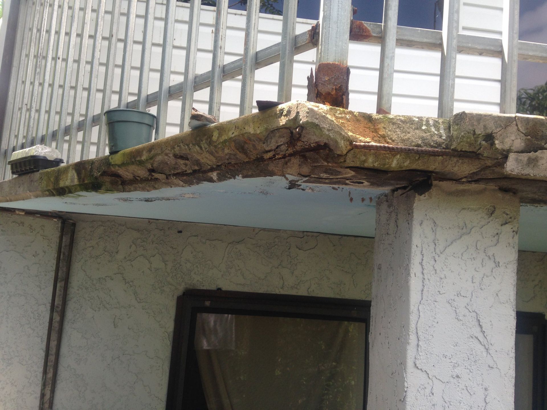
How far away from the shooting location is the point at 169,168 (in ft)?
5.53

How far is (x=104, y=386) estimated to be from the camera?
2916 millimetres

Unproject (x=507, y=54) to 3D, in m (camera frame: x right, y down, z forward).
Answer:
(0.79, -0.51, 1.58)

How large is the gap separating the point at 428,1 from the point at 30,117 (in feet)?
11.3

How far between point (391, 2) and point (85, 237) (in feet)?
7.95

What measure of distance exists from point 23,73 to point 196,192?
7.58 feet

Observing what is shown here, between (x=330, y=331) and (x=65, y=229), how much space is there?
1855mm

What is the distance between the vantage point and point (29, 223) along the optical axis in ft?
9.86

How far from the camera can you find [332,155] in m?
1.24

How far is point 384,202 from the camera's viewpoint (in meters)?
1.65

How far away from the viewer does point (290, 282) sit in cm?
310

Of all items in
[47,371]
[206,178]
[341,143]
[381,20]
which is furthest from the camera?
[381,20]

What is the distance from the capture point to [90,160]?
202cm

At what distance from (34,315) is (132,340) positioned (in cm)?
62

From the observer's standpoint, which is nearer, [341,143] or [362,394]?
[341,143]

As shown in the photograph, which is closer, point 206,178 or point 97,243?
point 206,178

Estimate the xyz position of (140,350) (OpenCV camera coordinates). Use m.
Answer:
(-0.84, 0.92, 2.95)

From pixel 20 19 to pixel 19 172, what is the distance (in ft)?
5.82

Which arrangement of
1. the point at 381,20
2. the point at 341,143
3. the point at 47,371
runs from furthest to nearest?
the point at 381,20, the point at 47,371, the point at 341,143

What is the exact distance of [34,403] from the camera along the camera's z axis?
2.84 meters

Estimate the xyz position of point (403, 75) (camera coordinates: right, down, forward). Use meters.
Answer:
(1.23, -1.23, 4.44)

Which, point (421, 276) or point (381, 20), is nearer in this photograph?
point (421, 276)

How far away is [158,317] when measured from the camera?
3.00 meters
